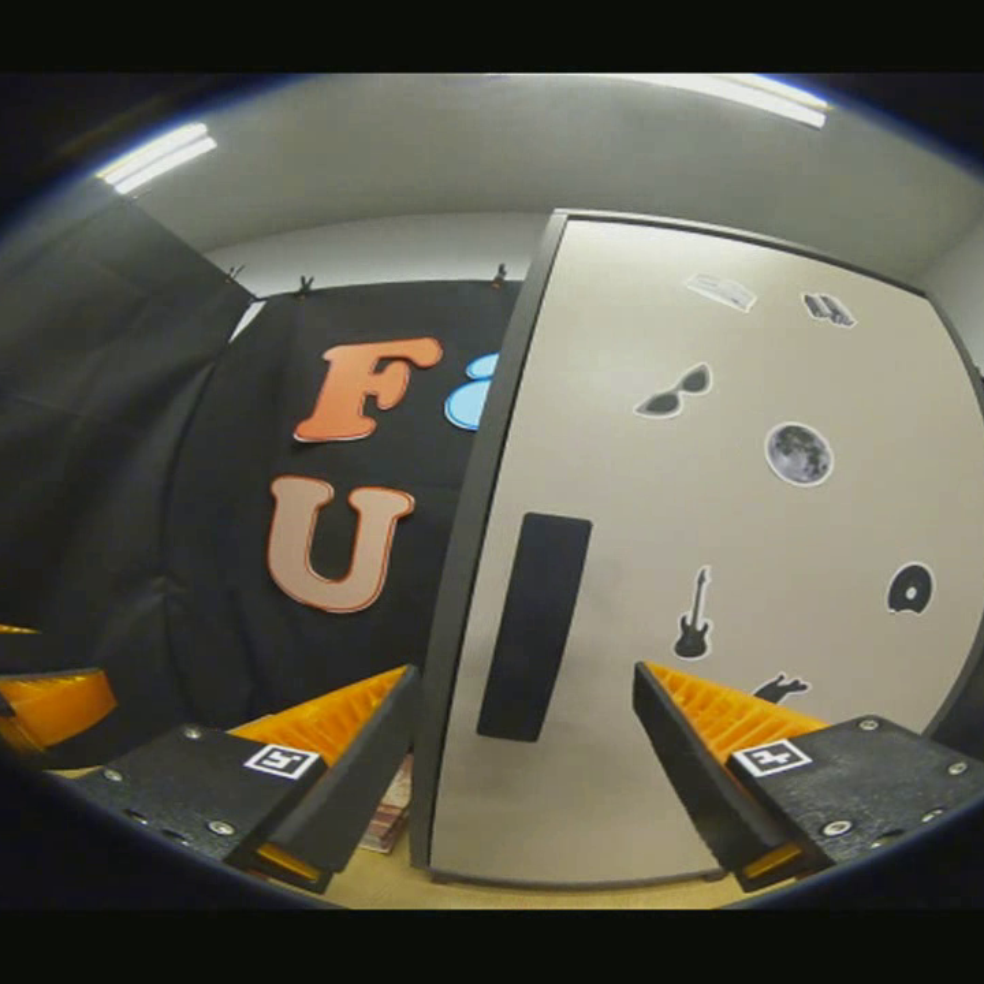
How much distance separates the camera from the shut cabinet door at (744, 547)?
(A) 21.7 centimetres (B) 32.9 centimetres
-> (A)
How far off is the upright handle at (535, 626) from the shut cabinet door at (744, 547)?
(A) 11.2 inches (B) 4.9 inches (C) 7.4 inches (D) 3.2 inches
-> (B)
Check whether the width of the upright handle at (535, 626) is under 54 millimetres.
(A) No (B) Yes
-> (B)
